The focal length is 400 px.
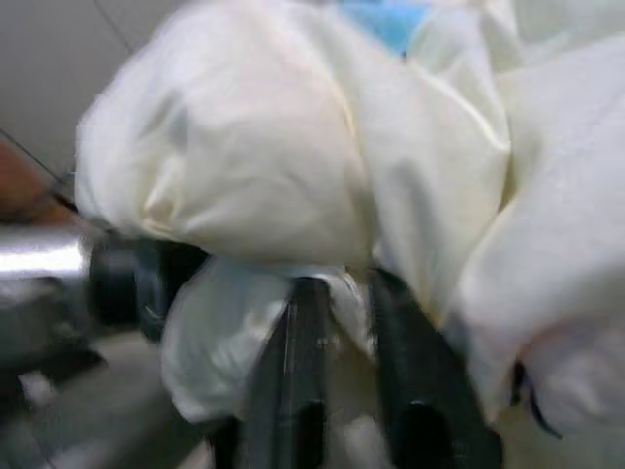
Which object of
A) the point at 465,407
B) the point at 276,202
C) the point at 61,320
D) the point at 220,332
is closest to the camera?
the point at 465,407

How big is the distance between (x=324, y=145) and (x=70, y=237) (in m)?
0.149

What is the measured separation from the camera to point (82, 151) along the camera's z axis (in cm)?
10.2

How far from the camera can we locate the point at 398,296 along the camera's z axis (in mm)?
90

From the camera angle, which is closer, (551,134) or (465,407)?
(465,407)

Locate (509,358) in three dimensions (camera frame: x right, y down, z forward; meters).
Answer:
(0.038, 0.024, 0.075)

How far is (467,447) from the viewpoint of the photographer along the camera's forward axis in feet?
0.203

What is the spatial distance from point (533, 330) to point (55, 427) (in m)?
0.291

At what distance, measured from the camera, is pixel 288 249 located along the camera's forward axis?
9.6 cm

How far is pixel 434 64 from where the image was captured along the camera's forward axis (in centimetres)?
11.0

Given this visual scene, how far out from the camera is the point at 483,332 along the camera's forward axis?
7.5 cm

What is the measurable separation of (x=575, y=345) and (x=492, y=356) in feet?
0.048

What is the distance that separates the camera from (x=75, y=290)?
0.576 feet

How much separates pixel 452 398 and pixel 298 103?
6.7 centimetres

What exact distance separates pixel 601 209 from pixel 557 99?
0.133ft

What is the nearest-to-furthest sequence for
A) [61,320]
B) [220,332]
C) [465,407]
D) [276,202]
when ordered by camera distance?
[465,407] → [276,202] → [220,332] → [61,320]

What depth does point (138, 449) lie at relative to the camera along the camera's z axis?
0.829 feet

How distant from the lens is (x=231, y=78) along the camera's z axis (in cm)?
8.9

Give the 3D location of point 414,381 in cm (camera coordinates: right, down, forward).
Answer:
(1.9, 2.7, 7.0)

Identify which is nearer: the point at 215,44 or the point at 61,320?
the point at 215,44

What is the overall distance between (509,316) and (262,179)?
0.183 feet

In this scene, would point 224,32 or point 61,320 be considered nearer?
point 224,32

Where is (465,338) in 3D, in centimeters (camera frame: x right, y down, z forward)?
(3.1, 2.1, 7.8)
